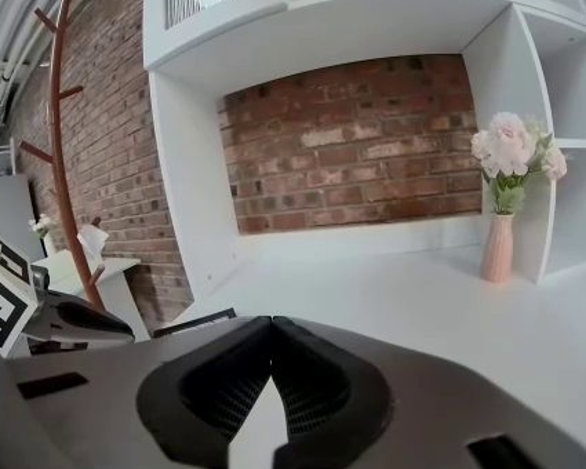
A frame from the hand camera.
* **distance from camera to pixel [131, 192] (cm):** 75.9
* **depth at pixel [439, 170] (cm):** 51.9
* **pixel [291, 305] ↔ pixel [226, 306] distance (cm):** 13.3
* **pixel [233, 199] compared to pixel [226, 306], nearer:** pixel [226, 306]
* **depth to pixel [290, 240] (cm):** 58.9
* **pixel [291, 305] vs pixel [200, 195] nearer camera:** pixel [291, 305]
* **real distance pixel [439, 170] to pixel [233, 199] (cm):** 63.8
